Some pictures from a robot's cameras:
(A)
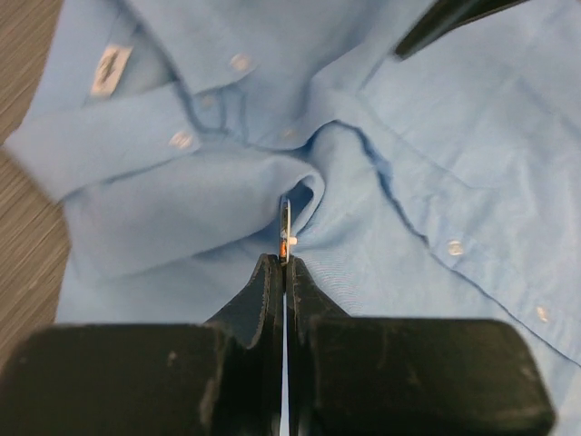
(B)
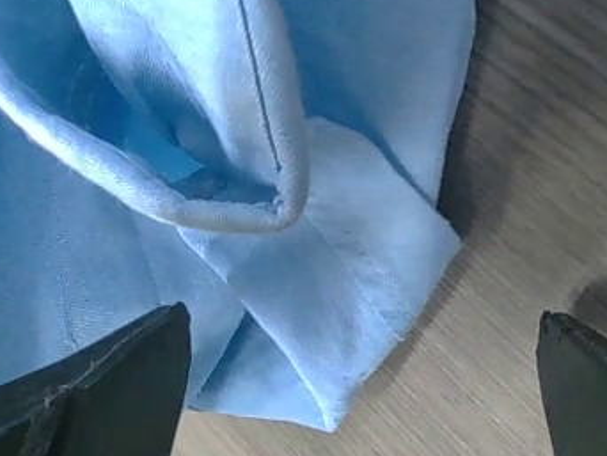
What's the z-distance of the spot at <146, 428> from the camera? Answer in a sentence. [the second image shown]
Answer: It's roughly 127mm from the lens.
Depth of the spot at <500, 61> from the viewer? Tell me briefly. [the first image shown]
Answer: About 270mm.
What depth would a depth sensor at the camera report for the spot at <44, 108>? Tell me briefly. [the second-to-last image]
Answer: Roughly 216mm.
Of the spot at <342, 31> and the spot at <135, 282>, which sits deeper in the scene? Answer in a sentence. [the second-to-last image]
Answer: The farther one is the spot at <342, 31>.
